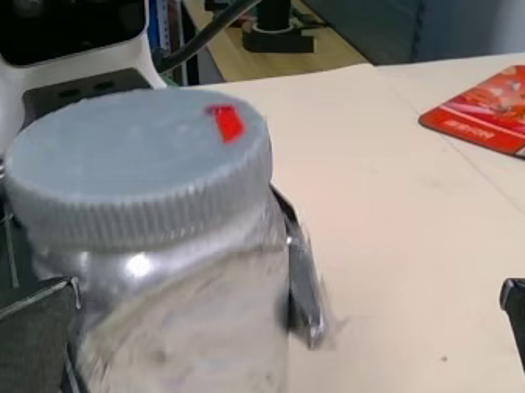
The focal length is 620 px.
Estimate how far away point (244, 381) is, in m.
0.129
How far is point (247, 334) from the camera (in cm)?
12.3
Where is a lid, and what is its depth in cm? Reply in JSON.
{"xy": [142, 168], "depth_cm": 10.7}
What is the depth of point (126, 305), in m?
0.107
